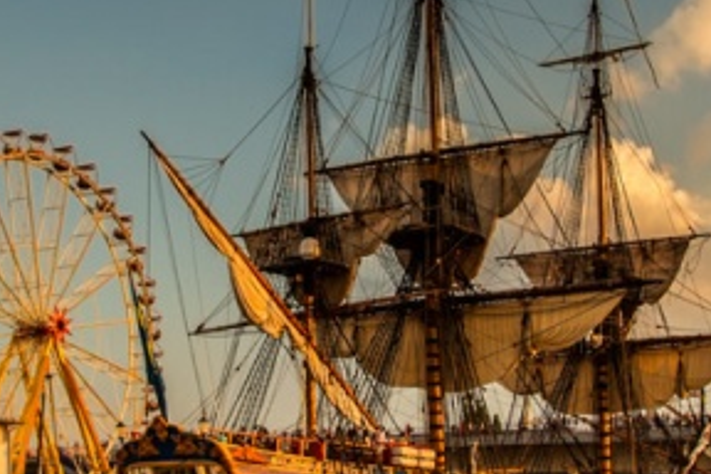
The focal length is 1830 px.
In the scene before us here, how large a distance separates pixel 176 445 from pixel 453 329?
2208cm

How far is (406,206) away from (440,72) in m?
5.89

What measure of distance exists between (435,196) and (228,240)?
9.41 metres

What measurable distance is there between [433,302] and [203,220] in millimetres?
10003

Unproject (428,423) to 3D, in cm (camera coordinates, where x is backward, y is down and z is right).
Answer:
(-7316, 744, 290)

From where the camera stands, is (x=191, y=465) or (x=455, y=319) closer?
(x=191, y=465)

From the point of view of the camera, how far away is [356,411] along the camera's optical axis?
74792mm

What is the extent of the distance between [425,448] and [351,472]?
307 inches

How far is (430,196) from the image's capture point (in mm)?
77168

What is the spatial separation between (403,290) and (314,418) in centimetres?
765

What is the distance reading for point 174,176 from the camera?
72.9 metres

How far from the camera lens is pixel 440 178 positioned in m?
77.7

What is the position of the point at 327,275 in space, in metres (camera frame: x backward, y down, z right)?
(-79.88, 1.67, -1.24)

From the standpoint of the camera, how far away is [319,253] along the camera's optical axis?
76.9 meters

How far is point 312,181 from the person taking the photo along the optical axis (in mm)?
78757

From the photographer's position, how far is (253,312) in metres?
73.1

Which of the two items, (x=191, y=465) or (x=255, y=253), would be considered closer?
(x=191, y=465)

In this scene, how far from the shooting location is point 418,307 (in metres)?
79.4

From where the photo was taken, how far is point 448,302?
255ft

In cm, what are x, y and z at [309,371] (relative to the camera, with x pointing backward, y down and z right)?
(-7472, 549, -187)
